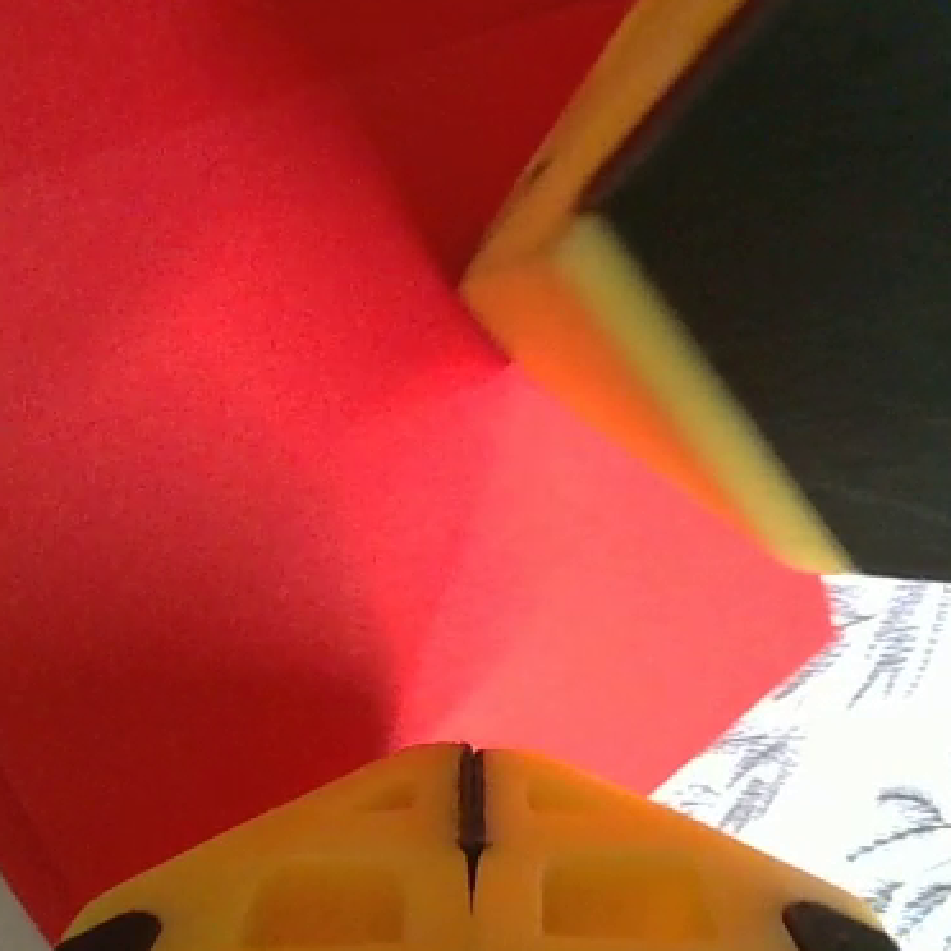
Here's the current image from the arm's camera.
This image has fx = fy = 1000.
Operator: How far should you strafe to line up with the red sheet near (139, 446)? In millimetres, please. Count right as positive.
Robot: -28
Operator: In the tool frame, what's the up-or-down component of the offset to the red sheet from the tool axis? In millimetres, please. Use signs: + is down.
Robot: -34
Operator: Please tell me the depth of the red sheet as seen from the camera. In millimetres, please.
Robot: 84
